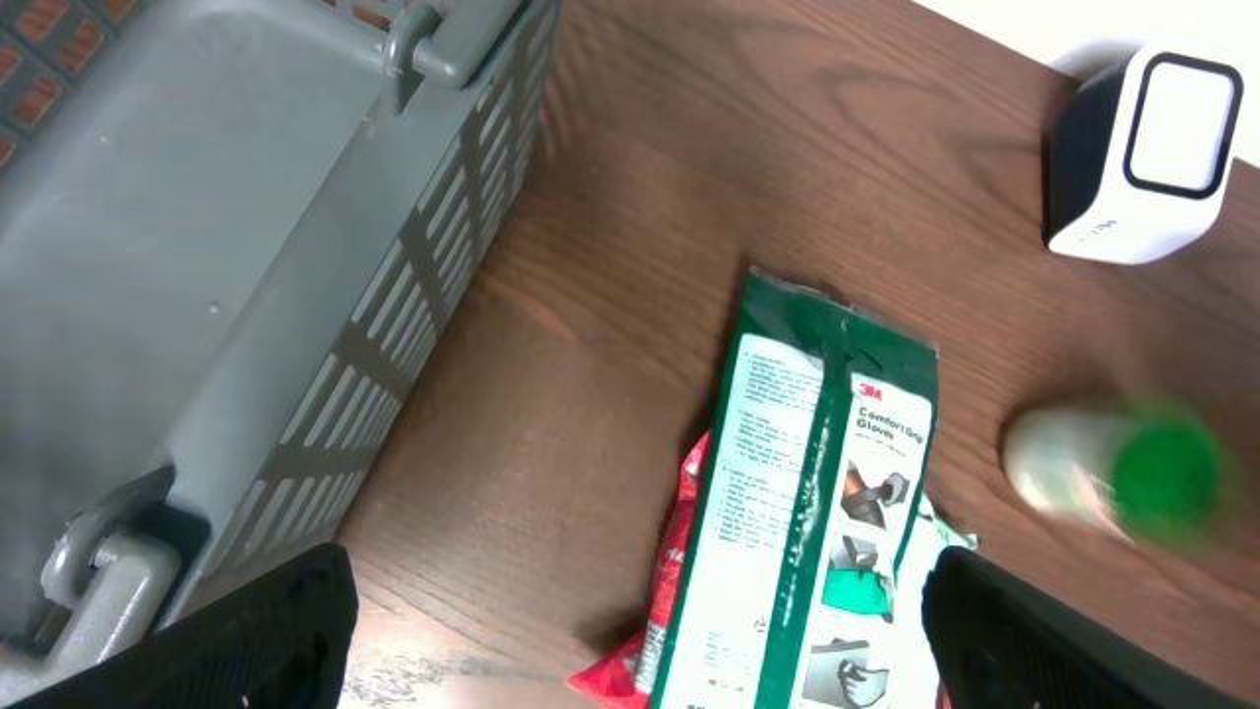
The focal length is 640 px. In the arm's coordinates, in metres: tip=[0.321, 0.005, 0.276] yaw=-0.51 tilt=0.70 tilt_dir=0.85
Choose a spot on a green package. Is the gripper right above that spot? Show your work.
Green package: at (780, 639)
Spot straight below the gripper: (544, 521)
Error right in the image ≈ 0.121 m
Error up in the image ≈ -0.057 m
Image right, in the arm's axes = (cos(yaw), sin(yaw)) = (cos(-0.51), sin(-0.51)) = (0.873, -0.488)
Image up, in the arm's axes = (-sin(yaw), cos(yaw)) = (0.488, 0.873)
Move = error right · image right + error up · image up = 0.121 · (0.873, -0.488) + (-0.057) · (0.488, 0.873) = (0.078, -0.109) m
Goal = tip + move = (0.321, 0.005) + (0.078, -0.109) = (0.399, -0.104) m
Length of the move = √(0.078² + (-0.109)²) = 0.134 m
Lined up (within 0.02 m)? 0.134 ≥ 0.02, so no
